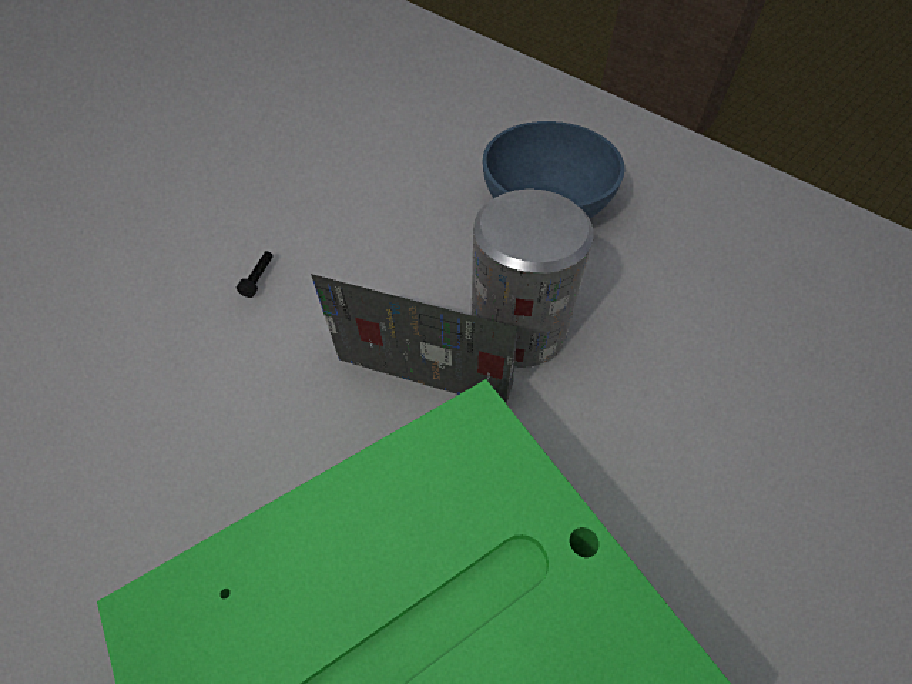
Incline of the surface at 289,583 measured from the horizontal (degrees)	0
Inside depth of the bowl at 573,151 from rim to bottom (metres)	0.049
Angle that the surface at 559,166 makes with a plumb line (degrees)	41
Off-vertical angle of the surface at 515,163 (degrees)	35
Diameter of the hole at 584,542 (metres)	0.014
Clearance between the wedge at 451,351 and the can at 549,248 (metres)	0.010
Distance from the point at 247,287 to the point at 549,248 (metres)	0.249
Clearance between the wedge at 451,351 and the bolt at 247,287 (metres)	0.092
